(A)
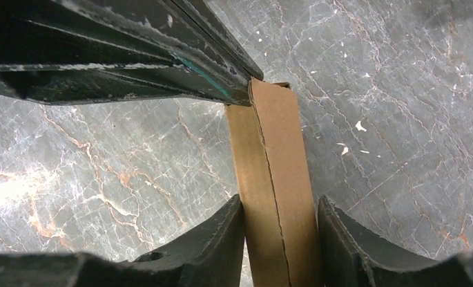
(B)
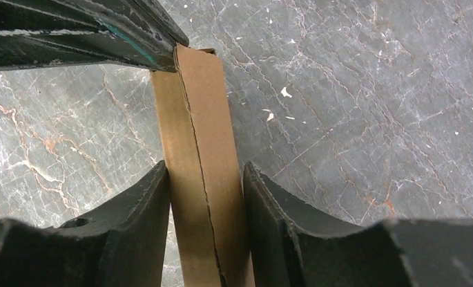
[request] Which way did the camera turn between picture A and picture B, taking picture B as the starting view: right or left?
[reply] Left.
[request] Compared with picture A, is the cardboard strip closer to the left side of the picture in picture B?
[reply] Yes.
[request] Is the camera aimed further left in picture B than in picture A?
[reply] No.
